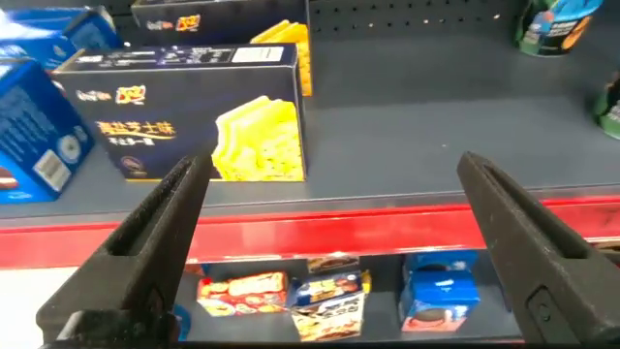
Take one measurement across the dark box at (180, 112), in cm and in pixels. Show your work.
True size ≈ 15.8 cm
Opposite edges: (80, 112), (302, 112)
Size in pixels = 302 − 80 = 222 px
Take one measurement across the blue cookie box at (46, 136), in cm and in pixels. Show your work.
True size ≈ 10.5 cm
Opposite edges: (46, 74), (46, 200)
Size in pixels = 200 − 74 = 126 px
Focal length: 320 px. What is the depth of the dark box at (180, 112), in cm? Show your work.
Depth = focal length × true size / size in pixels = 320 × 15.8 / 222 = 22.8 cm
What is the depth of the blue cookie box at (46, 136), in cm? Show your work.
Depth = focal length × true size / size in pixels = 320 × 10.5 / 126 = 26.7 cm
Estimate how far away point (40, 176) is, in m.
0.25
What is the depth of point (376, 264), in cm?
65.4
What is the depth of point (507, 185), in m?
0.10
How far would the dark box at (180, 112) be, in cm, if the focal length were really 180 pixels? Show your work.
Depth = focal length × true size / size in pixels = 180 × 15.8 / 222 = 12.8 cm
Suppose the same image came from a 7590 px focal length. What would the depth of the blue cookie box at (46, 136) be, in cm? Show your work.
Depth = focal length × true size / size in pixels = 7590 × 10.5 / 126 = 632.5 cm
